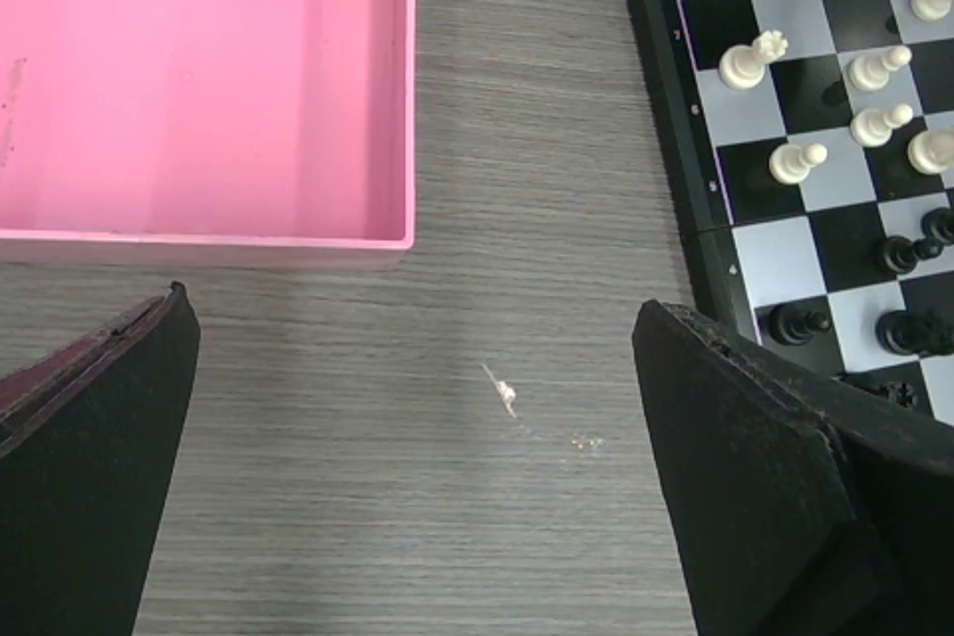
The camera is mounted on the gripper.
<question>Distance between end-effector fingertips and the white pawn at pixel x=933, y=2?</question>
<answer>Distance from the claw tips to the white pawn at pixel x=933, y=2 is estimated at 0.294 m.</answer>
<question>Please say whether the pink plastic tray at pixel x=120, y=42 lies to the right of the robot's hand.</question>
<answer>no</answer>
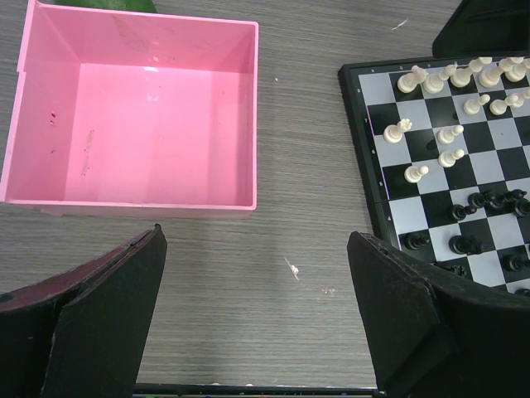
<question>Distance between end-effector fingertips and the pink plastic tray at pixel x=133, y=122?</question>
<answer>Distance from the claw tips to the pink plastic tray is estimated at 0.210 m.</answer>
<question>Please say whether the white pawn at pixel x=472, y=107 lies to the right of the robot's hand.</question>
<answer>yes</answer>
